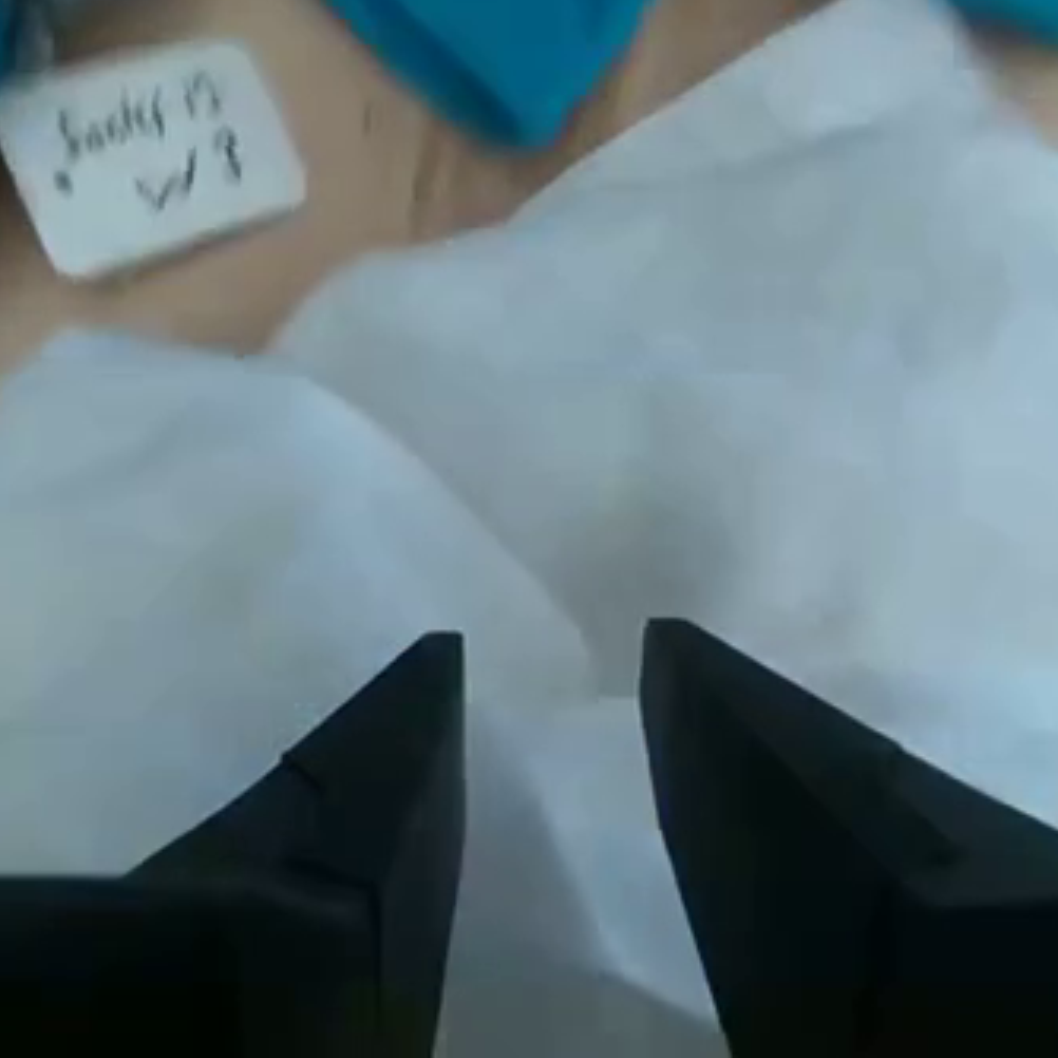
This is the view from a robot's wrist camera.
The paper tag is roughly 0.052 m across.
